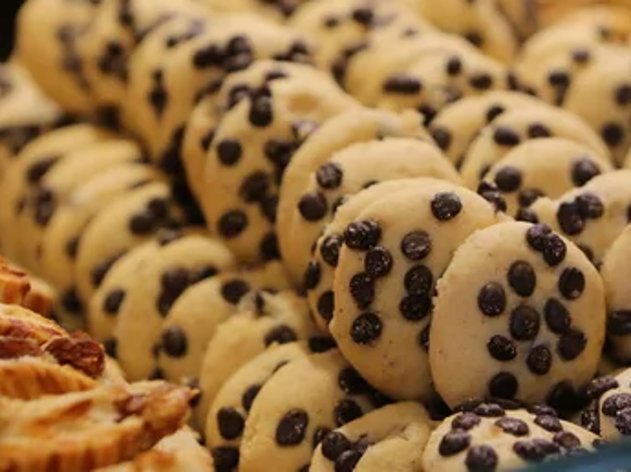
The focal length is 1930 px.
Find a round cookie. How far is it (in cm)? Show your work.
Pixel: (399, 280)
Edges: (368, 379), (432, 182)
Span in pixels = sqrt((432 - 368)**2 + (379 - 182)**2) = 207 px
Actual span ~ 5.2 cm
Depth = focal length * actual span / span in pixels = 1930 * 5.2 / 207 = 48.5 cm
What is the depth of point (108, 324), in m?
0.562
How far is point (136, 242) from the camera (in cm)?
58.3
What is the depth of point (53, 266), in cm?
60.4
